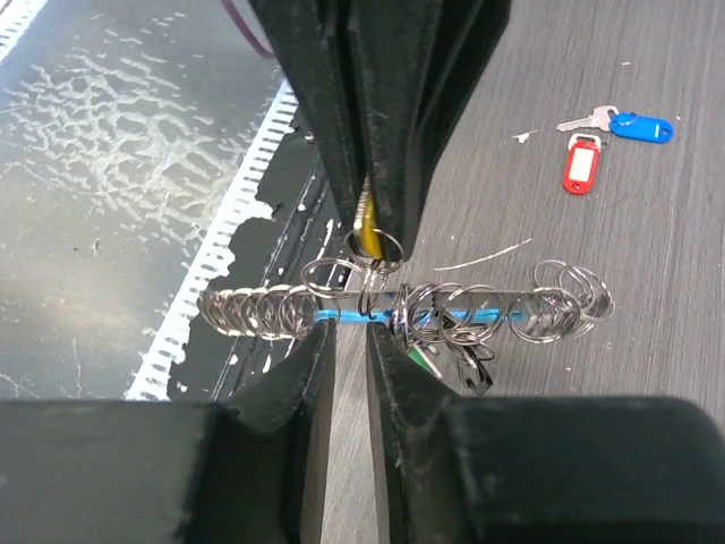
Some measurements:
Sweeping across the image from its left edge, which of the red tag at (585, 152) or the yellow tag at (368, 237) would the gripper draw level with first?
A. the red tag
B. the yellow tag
B
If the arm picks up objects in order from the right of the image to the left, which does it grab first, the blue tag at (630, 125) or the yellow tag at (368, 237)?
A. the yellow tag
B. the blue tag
B
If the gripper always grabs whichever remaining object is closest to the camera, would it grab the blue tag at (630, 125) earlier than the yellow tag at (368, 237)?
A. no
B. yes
A
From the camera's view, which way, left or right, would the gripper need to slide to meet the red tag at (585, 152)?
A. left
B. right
B
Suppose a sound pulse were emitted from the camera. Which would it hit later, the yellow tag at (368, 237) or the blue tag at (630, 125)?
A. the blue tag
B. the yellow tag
A
